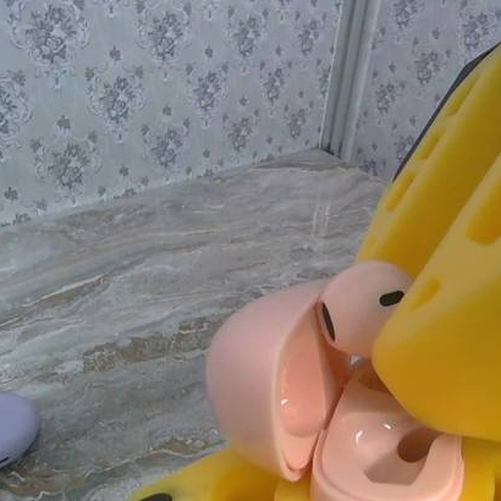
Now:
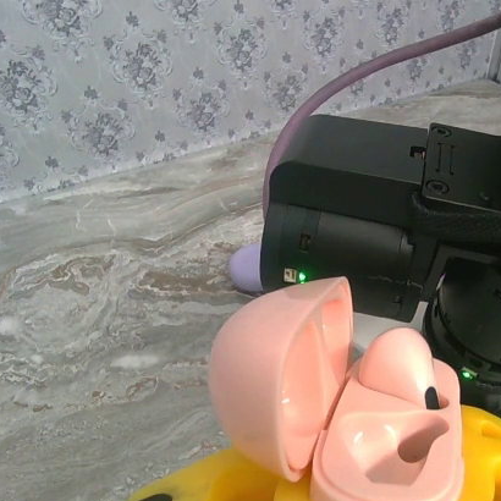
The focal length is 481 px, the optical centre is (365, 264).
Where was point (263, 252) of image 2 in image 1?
moved
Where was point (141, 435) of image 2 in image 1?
out of view
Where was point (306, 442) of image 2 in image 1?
moved
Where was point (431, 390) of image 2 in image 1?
moved
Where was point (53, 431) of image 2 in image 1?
out of view
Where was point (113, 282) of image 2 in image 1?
out of view
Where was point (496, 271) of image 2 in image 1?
out of view
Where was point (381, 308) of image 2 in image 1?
out of view
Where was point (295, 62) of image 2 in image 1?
[81, 128]
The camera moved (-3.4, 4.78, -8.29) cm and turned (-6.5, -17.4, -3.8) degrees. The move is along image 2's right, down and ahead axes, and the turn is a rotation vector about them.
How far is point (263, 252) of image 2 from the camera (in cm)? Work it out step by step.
In image 1: it moved, so can't triangulate
Estimated depth ≈ 17.4 cm
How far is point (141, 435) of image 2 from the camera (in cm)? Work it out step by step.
In image 1: out of view, so can't triangulate
Estimated depth ≈ 31.2 cm
